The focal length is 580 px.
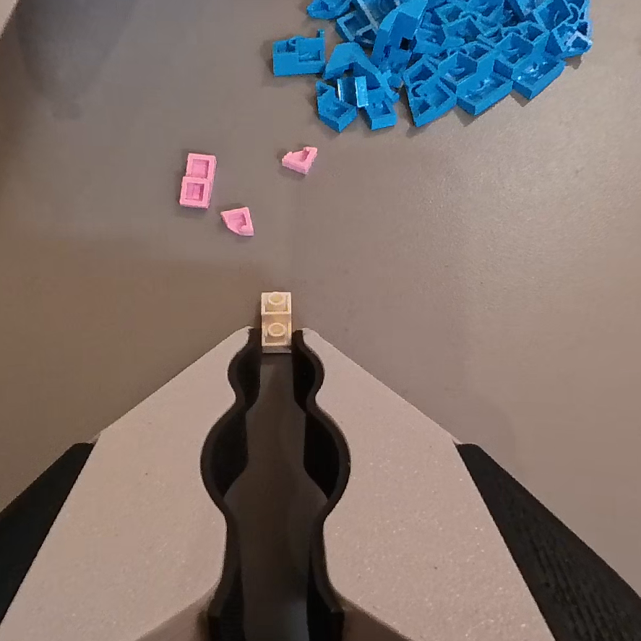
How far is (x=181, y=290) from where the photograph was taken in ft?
0.525

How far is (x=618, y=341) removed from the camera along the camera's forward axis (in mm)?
162

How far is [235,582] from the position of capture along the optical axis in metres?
0.071

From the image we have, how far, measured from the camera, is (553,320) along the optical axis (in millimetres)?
163

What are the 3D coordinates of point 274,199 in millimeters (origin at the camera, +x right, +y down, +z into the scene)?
(-14, -34, 173)

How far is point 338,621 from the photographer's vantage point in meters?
0.067

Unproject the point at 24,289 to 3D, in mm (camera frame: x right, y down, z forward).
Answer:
(-82, -8, 158)

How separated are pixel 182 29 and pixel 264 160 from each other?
56mm

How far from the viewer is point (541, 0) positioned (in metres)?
0.199

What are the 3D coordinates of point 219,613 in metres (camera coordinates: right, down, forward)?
(-0.012, 0.036, 0.066)

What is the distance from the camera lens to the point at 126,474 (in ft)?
0.280

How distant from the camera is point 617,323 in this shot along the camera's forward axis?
164 millimetres

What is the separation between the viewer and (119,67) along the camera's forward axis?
0.189 m

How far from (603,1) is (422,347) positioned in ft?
0.448
